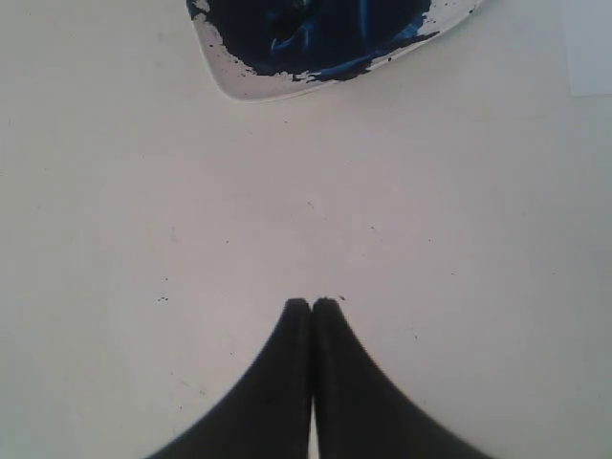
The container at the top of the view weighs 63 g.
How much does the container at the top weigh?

The container weighs 63 g.

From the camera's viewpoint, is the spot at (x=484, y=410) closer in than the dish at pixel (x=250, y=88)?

Yes.

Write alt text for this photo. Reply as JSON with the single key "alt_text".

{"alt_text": "A black gripper points toward a white container with a dark blue inside, on a pale surface with scattered dark specks."}

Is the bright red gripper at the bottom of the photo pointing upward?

It points upward, but it's black.

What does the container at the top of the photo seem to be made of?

It looks like it is made of a smooth, hard material, possibly plastic.

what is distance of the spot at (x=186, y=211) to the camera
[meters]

0.403 meters.

